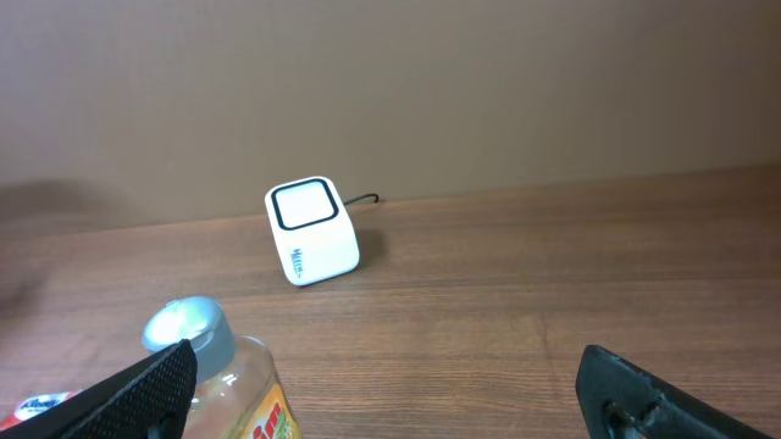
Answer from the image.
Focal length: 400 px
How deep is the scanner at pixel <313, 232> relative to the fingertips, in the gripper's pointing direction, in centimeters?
33.1
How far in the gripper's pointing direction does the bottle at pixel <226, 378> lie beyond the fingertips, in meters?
0.053
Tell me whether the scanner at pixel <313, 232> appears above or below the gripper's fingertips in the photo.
above
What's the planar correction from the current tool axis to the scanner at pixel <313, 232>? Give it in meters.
left: 0.086 / down: 0.130
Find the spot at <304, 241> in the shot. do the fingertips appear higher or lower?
lower
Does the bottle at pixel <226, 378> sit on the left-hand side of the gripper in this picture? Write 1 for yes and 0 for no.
1
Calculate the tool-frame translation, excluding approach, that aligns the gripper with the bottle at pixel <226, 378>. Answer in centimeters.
left: 6.9 / down: 6.1
